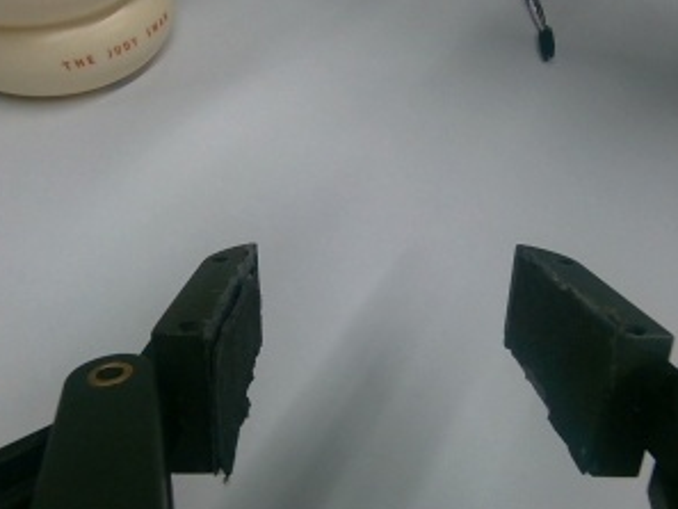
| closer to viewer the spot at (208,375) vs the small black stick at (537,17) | spot at (208,375) |
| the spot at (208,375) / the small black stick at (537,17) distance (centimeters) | 30.2 |
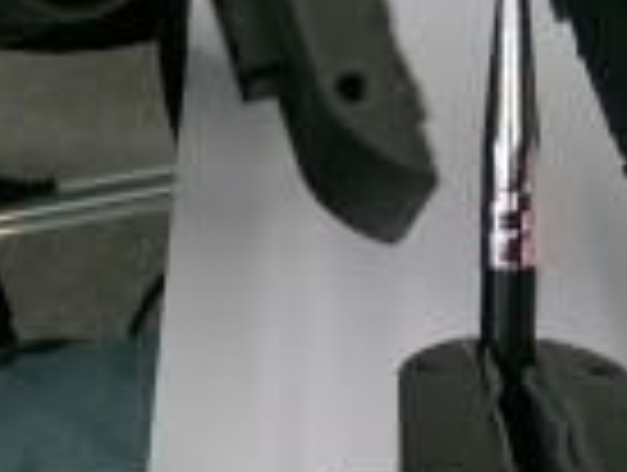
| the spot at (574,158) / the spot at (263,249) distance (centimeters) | 9.3 |
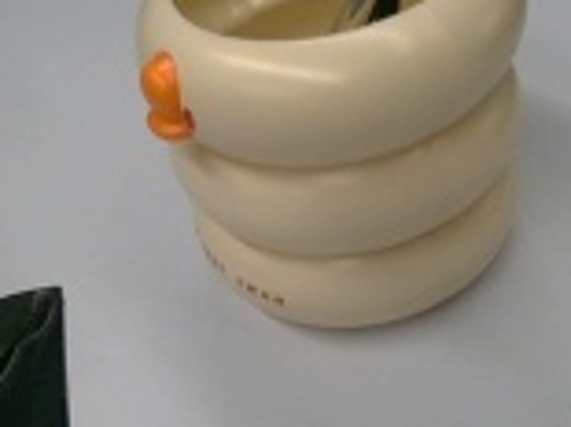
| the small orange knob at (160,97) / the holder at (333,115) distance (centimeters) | 4.4 |
